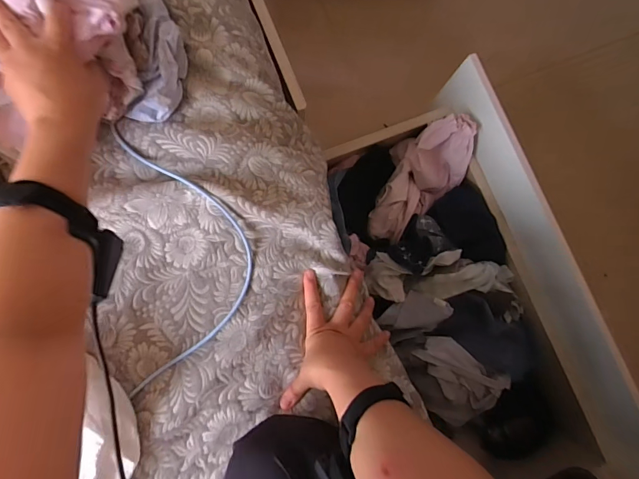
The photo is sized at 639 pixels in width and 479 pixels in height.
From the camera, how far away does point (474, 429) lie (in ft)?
2.874

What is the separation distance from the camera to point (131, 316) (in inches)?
19.72

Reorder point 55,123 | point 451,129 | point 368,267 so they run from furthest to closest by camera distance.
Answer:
1. point 368,267
2. point 451,129
3. point 55,123

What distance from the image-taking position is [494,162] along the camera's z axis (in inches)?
27.70

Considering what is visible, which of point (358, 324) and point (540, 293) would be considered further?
point (540, 293)

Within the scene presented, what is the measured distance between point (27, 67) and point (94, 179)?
15.4 cm

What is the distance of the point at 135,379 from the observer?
498mm

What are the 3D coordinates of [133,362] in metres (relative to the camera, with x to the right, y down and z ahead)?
(-0.220, 0.144, 0.498)

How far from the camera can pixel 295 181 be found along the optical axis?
50.7 centimetres

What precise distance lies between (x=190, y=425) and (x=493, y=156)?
637 mm

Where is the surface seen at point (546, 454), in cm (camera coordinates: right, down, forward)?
(44.5, 41.8, 78.2)

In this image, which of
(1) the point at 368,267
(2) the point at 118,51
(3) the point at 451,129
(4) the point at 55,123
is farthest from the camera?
(1) the point at 368,267

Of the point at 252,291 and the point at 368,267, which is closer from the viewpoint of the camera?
the point at 252,291

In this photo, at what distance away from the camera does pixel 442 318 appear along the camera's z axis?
727 mm

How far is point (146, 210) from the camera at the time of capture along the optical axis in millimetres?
500

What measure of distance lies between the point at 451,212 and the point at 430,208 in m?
0.042

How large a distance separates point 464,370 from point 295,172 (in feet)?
1.597

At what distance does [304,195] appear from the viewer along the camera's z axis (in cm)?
50.1

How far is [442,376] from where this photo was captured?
28.33 inches

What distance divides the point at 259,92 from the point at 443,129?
1.163ft

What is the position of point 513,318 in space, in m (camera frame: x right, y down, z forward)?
(0.384, 0.154, 0.770)

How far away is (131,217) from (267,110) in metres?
0.219
